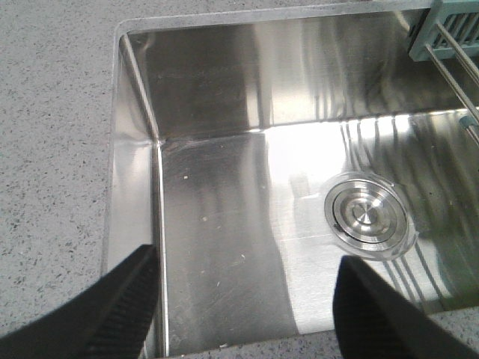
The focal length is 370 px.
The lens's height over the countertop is 243 mm.
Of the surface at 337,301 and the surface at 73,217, the surface at 73,217 is lower.
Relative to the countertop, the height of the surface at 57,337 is 168 mm.
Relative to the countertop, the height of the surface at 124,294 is 155 mm.
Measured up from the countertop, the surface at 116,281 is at 153 mm.
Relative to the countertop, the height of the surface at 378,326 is 155 mm.
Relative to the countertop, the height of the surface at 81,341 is 169 mm.
